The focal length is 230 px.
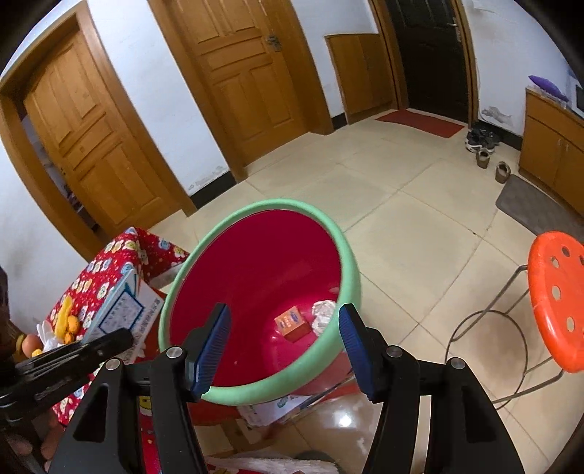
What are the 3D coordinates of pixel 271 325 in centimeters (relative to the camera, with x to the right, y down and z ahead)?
(-3.2, 14.9, 42.3)

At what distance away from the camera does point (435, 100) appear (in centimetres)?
148.5

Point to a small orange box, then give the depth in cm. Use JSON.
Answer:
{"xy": [292, 325], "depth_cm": 38.9}

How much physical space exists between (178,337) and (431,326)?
2.243 ft

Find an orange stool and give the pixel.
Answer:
(558, 299)

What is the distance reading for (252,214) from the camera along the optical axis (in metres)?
0.303

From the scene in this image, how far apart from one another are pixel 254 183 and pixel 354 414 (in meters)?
1.457

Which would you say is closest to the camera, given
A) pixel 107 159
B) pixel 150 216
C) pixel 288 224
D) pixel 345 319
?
pixel 345 319

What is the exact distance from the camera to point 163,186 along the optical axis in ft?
4.871

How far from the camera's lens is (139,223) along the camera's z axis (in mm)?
1594

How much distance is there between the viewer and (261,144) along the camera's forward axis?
1.769 m

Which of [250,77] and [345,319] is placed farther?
[250,77]

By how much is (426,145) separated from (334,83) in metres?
0.932

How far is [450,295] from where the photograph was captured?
0.606 meters

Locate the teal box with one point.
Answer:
(117,310)

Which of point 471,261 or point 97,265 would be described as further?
point 471,261

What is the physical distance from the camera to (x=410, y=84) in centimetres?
160.2

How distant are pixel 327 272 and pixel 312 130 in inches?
75.35

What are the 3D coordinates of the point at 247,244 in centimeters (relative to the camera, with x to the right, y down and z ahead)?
(-5.9, -0.8, 33.2)

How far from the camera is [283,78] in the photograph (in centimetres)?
150.9
